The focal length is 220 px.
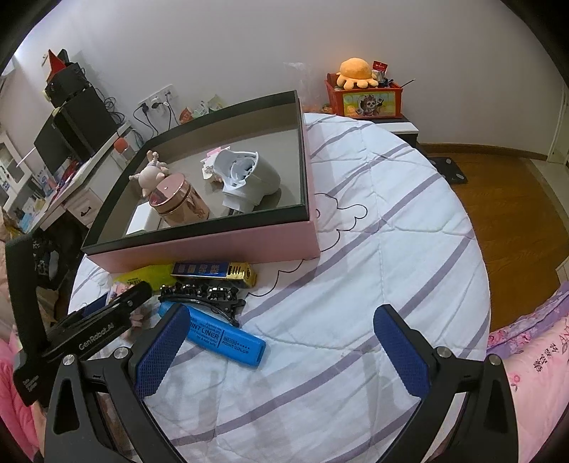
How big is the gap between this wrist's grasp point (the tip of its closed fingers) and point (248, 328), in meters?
0.047

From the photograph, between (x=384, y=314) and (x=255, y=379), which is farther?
(x=255, y=379)

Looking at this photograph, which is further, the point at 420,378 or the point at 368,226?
the point at 368,226

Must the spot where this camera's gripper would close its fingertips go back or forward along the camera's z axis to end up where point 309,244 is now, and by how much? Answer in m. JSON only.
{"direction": "forward", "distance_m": 0.033}

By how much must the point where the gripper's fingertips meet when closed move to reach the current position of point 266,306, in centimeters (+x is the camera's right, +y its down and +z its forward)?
(-1.2, 1.1, 3.4)

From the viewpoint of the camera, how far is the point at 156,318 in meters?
0.182

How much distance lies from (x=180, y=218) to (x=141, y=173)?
0.159m

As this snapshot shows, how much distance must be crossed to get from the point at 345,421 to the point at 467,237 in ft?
0.591

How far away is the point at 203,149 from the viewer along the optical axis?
331 millimetres

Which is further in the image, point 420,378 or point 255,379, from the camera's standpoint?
point 255,379

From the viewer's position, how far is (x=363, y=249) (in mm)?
168

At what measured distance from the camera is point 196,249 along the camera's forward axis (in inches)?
6.81

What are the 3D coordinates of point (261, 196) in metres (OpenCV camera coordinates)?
(-0.018, -0.045, 0.205)

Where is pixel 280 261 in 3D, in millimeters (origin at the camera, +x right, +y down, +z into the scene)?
(0, 15, 183)

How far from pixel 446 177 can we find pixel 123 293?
1516 millimetres

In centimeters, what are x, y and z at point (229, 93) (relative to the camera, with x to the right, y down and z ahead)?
(-26.3, -78.2, 92.5)

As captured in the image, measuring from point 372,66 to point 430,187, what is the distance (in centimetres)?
105.2

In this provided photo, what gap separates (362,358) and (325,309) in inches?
1.76

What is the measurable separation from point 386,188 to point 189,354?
9.24 inches

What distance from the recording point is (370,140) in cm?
24.1

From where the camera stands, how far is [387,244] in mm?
164

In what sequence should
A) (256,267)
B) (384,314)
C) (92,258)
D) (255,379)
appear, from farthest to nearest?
(92,258), (256,267), (255,379), (384,314)

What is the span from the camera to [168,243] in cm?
16.7

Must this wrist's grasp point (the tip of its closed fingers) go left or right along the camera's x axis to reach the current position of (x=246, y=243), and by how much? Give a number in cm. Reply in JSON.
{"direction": "left", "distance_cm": 2.7}

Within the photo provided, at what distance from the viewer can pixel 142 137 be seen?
3.465 ft

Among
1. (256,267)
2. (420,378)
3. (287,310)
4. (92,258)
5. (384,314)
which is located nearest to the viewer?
(420,378)

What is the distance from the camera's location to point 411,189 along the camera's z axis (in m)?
0.186
